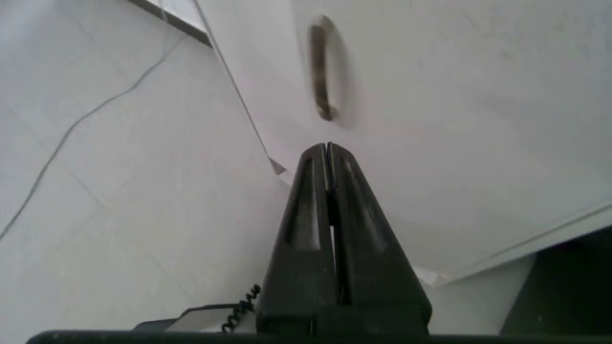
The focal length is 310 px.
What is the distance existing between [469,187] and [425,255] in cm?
36.6

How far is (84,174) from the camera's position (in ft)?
3.896

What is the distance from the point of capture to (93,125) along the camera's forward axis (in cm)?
127.8

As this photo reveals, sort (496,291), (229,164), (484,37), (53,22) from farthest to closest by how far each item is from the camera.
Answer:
(53,22)
(229,164)
(496,291)
(484,37)

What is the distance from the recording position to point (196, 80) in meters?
1.288

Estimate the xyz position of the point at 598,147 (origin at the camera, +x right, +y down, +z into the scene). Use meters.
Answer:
(0.224, -0.018, 0.242)

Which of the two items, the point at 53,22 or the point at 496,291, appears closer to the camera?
the point at 496,291

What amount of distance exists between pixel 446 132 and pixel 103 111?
1393 mm

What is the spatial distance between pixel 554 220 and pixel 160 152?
3.842ft

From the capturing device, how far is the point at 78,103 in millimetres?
1339

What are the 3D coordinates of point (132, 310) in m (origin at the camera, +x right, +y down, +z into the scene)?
(-0.526, 0.425, 0.957)

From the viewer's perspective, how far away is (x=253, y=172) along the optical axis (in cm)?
108.0

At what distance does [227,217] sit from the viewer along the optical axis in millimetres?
1034

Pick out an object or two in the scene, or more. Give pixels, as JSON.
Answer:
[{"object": "handle", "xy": [323, 81]}]

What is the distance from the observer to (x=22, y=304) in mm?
1009

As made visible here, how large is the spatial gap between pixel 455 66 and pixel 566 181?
0.149 metres

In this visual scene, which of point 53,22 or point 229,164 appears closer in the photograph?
point 229,164

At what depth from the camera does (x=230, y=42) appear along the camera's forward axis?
1.670 ft
